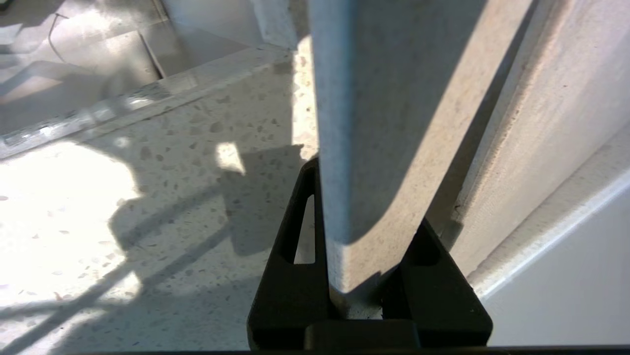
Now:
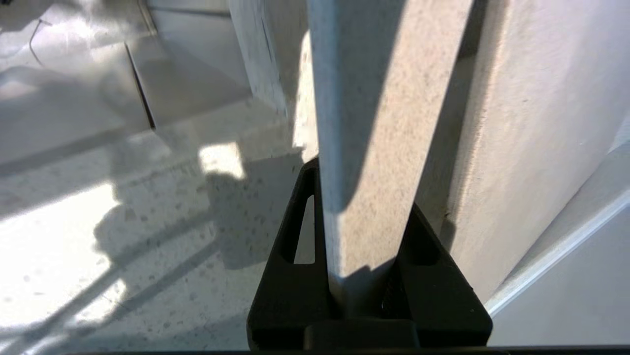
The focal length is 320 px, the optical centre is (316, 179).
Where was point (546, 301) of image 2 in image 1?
[580, 255]
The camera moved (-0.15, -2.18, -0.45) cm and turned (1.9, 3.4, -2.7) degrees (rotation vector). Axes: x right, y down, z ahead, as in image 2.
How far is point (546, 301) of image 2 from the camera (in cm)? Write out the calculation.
Match in image 1: (580, 255)
Lens distortion: small
Corrected for the turn = (580, 255) rotated by (-1.9, -3.4, 2.7) degrees = (548, 274)
Shift in y = 274 − 301 = -27 px
Pixels from centre = 274 − 179 = 95 px
Depth = (focal length × move down − pixels from centre × move ahead) ÷ shift = (320 × (-2.18) − 95 × (-0.45)) ÷ (-27) = (-697.6 − (-42.75)) ÷ (-27) = -654.85 ÷ (-27) = 24.3 cm
